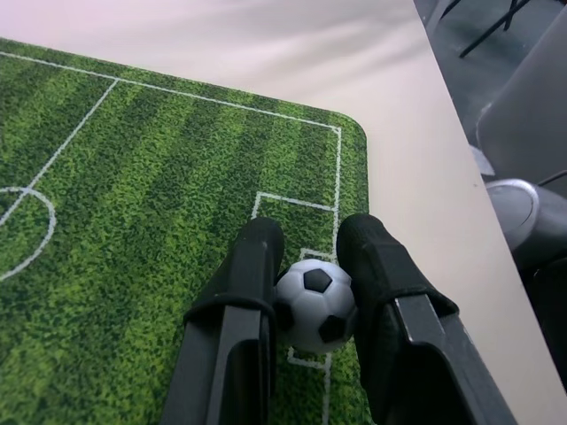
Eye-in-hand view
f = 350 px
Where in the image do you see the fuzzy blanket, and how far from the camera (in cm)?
Fuzzy blanket not visible
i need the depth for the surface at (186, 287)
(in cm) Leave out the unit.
10.6
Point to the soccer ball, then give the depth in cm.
(314, 303), 7.8 cm
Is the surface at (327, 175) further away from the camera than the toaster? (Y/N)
Toaster not found
